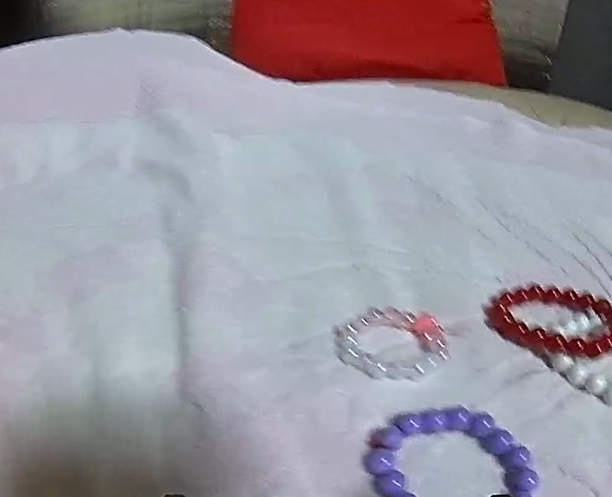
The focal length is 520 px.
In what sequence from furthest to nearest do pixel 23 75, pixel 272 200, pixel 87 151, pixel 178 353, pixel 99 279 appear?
pixel 23 75 → pixel 87 151 → pixel 272 200 → pixel 99 279 → pixel 178 353

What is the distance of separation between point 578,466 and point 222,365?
15.0 centimetres

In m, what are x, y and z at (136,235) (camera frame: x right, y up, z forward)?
(-0.101, 0.011, 0.299)

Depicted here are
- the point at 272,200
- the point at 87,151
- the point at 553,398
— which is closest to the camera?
the point at 553,398

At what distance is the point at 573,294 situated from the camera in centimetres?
23.7

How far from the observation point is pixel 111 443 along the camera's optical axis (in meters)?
0.179

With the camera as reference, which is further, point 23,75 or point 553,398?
point 23,75

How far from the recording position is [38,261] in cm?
28.7

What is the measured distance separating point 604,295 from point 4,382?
1.017 feet

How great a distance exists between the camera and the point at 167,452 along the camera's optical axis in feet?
0.575

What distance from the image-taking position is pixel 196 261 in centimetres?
27.0

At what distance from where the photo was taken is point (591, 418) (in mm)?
179

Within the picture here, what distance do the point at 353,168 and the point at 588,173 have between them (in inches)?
7.73

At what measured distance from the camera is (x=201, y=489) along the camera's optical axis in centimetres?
16.2

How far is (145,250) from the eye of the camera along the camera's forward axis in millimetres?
284

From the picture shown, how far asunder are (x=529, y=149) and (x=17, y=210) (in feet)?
1.352

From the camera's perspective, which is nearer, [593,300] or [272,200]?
[593,300]

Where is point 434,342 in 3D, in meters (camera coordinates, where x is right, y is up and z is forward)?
(0.056, -0.040, 0.216)

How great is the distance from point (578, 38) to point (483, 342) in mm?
943

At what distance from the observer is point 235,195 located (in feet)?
1.087

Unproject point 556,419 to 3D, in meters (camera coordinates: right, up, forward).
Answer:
(0.101, -0.065, 0.179)

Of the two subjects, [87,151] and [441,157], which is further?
[87,151]

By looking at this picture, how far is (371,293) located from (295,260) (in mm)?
47
